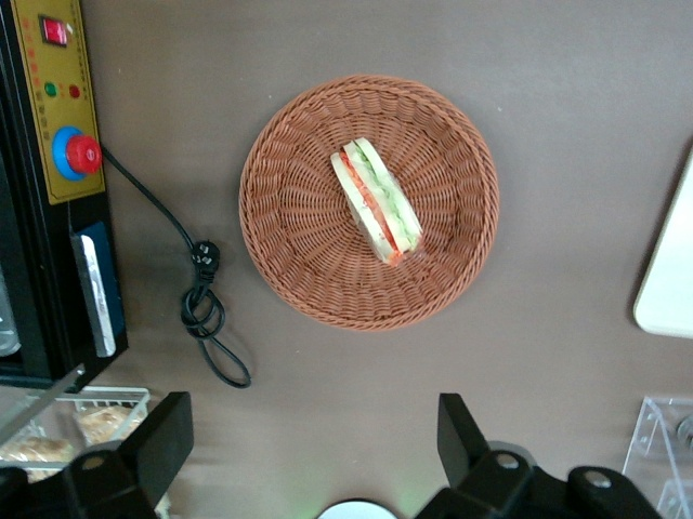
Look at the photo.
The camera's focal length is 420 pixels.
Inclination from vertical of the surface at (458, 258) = 27 degrees
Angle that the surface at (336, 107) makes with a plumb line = 30 degrees
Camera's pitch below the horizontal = 71 degrees
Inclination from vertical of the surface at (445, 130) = 24 degrees
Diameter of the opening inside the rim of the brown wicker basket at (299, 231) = 27.2 centimetres
